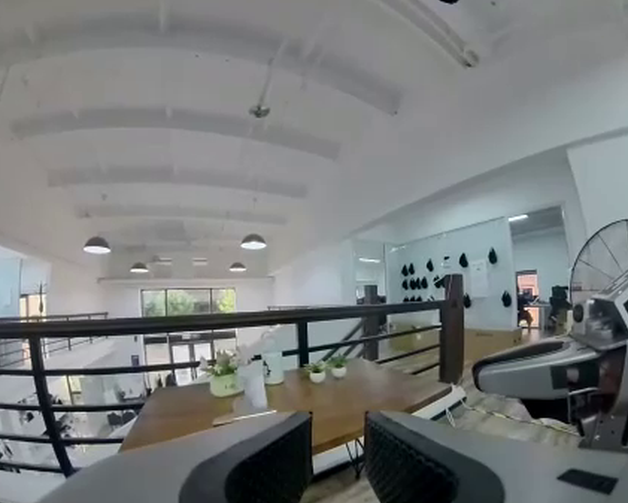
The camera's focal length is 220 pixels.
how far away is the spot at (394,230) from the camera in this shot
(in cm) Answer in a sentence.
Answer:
The spot at (394,230) is at a depth of 474.6 centimeters.
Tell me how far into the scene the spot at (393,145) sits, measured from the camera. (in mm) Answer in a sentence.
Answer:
The range from the camera to the spot at (393,145) is 2919 millimeters.
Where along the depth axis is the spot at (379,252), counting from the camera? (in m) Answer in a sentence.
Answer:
In this image, the depth of the spot at (379,252) is roughly 5.036 meters.
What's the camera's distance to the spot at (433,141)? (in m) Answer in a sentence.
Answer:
Looking through the camera, the spot at (433,141) is about 2.342 meters away.
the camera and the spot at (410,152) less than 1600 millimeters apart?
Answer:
No.
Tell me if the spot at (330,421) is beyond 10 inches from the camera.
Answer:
Yes.
